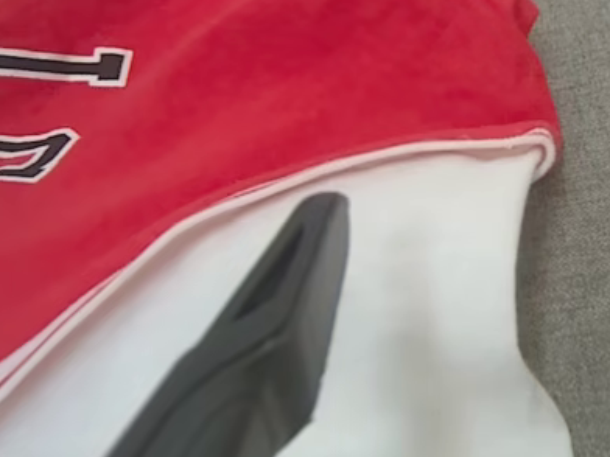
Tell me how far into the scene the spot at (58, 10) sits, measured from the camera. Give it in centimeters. 25.3
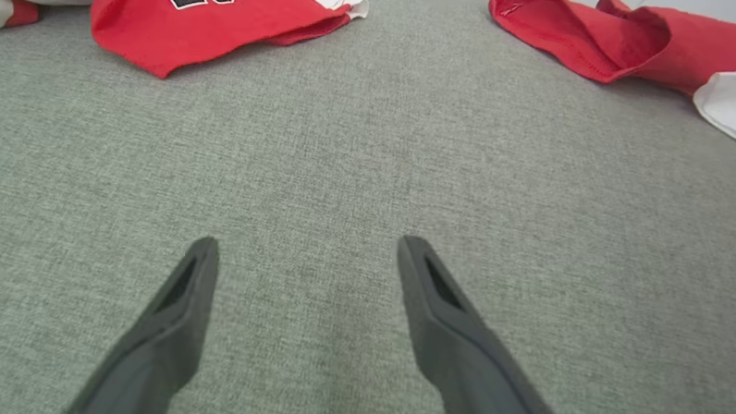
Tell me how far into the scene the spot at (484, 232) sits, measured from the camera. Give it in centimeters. 17.9
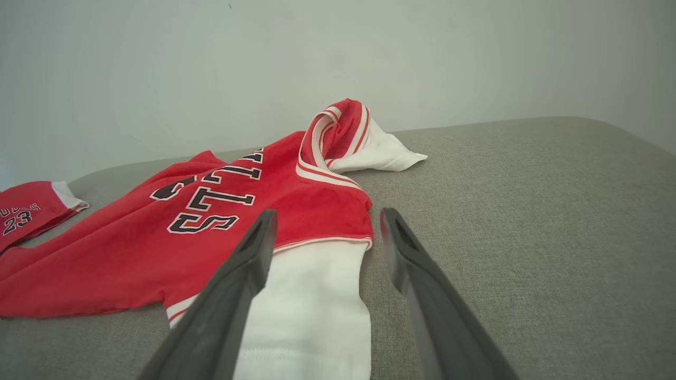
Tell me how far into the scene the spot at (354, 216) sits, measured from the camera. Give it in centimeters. 21.7
